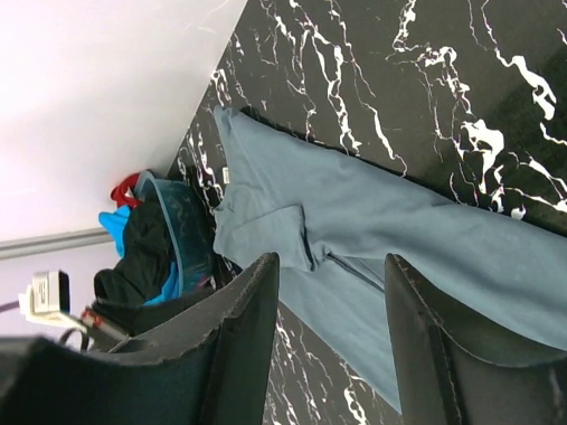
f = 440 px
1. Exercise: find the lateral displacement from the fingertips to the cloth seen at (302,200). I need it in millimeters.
37 millimeters to the left.
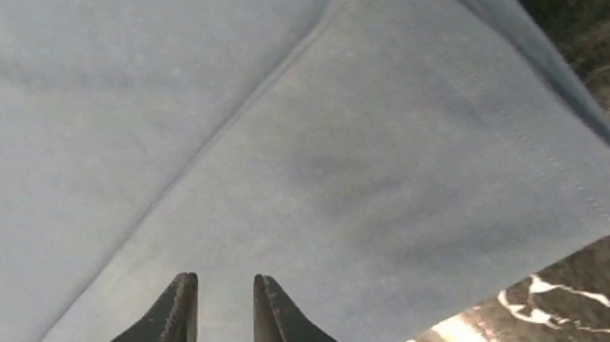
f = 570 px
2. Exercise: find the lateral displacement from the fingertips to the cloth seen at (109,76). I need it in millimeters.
56 millimeters to the left.
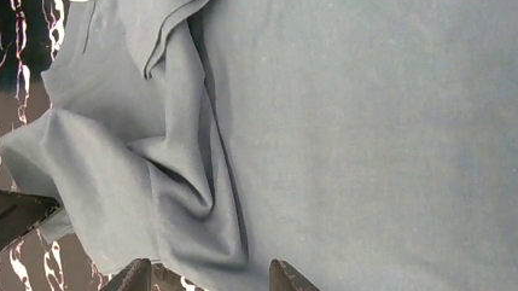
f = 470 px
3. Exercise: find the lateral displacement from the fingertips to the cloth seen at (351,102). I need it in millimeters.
85 millimeters to the right.
